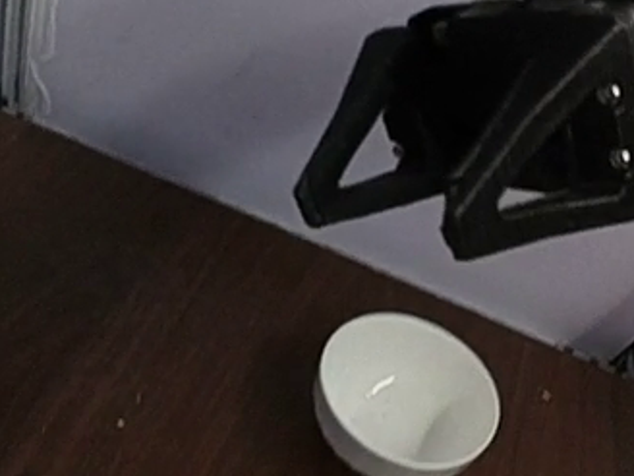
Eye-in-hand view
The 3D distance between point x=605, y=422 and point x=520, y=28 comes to 16.3 in.
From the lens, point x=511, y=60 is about 8.0 in away.
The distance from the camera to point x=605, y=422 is 19.5 in.
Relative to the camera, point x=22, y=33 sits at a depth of 24.6 in.
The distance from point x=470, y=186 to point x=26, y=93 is 25.1 in.
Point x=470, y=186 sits 6.2 in from the camera.
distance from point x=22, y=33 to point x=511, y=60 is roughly 23.2 in
